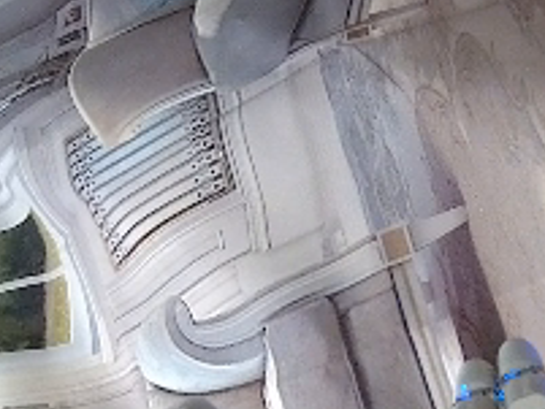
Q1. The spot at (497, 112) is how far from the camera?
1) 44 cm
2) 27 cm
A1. 1

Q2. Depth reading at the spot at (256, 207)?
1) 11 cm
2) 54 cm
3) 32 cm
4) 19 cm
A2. 2

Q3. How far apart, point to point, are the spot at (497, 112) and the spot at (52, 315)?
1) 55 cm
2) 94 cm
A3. 1

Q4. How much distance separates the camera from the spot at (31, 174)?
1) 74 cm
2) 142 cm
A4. 1

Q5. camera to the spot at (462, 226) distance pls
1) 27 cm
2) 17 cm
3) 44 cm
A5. 3

